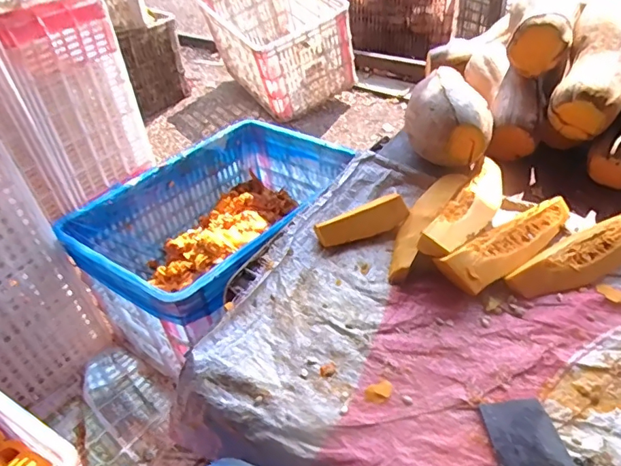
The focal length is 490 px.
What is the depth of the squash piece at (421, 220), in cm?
71.8
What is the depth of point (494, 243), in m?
0.649
